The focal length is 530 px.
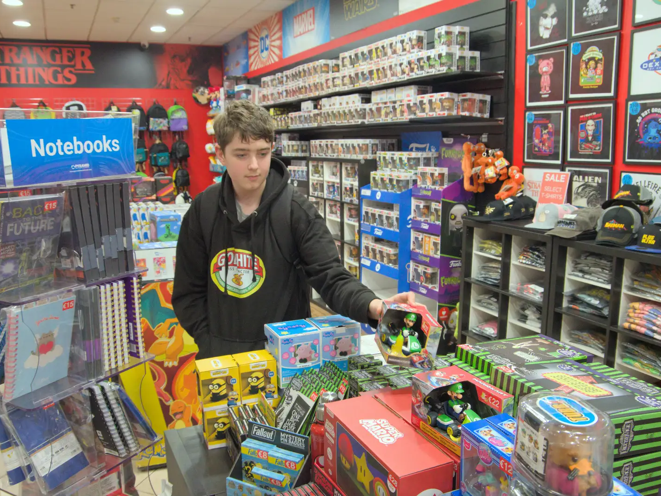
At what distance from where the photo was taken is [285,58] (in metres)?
7.80

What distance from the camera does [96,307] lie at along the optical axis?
1.88 meters

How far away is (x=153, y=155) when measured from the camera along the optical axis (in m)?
9.52

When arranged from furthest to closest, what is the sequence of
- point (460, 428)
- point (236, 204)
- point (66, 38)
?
point (66, 38)
point (236, 204)
point (460, 428)

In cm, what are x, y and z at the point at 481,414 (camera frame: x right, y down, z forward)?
(34, 38, 121)

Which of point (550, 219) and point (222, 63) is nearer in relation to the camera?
point (550, 219)

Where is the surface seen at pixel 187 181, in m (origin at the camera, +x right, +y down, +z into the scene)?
(-2.66, -1.23, 9.72)

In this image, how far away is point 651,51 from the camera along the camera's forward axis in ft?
9.83

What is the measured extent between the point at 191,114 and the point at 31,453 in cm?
916

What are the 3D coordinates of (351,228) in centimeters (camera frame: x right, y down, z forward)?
(24, -22, 584)

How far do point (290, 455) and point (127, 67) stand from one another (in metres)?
9.69

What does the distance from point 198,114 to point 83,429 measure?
9.04 m

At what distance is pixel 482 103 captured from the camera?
4.03 m

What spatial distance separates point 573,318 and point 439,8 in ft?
9.41

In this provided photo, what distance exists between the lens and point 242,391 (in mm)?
1659

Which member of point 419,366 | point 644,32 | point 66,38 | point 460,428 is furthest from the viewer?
point 66,38

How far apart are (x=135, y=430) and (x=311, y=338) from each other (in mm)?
875

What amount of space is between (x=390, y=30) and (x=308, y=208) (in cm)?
388

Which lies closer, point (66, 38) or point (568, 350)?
point (568, 350)

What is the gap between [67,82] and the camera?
9144mm

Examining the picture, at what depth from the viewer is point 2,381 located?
66.5 inches

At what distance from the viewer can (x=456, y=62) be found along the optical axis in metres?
4.00
